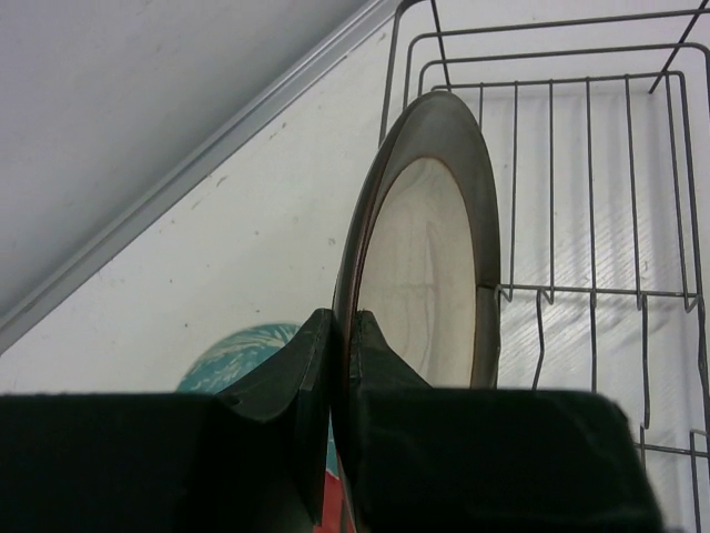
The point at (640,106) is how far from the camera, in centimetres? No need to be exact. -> 37 cm
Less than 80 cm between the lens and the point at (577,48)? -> Yes
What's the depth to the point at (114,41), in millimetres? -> 390 mm
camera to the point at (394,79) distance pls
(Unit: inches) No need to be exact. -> 17 in
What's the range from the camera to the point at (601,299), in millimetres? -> 343 mm
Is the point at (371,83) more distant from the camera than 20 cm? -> Yes
